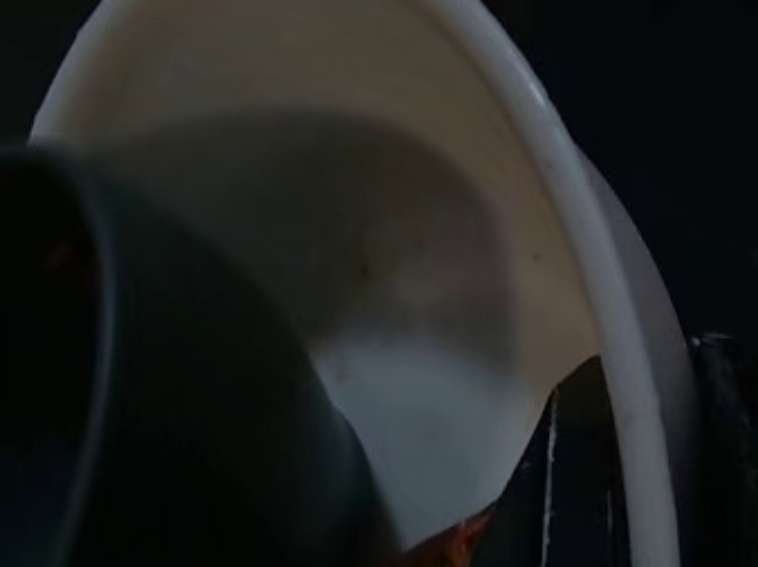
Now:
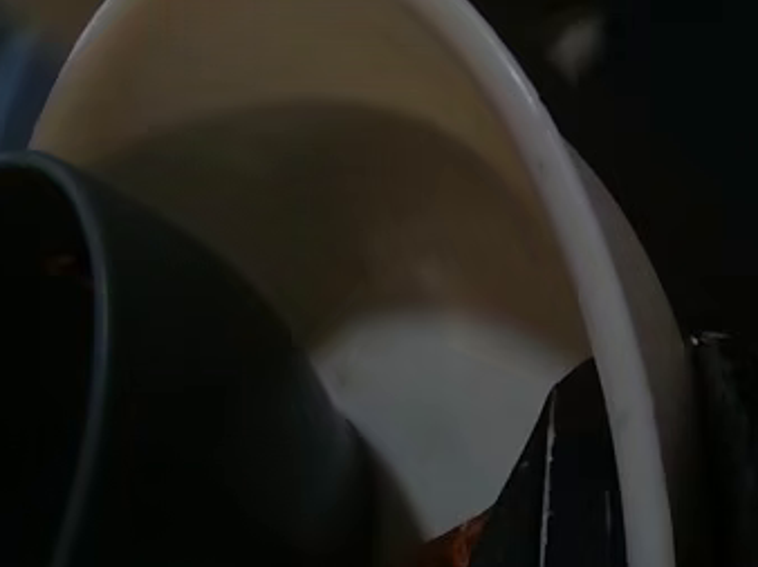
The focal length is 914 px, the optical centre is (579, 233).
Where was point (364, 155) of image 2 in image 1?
moved
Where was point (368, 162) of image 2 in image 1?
moved
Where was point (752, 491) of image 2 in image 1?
on the gripper
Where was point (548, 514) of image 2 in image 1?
on the gripper
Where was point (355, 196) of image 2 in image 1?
moved
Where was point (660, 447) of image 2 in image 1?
on the gripper
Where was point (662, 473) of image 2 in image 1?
on the gripper
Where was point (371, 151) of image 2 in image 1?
moved
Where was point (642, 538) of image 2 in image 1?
on the gripper
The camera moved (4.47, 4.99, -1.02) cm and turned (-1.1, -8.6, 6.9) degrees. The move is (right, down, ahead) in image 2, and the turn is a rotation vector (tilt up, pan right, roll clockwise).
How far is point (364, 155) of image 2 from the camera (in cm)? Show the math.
In image 1: it moved, so can't triangulate
Depth by eye: about 13.5 cm
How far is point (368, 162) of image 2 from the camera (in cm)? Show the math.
In image 1: it moved, so can't triangulate
Depth by eye: about 13.6 cm
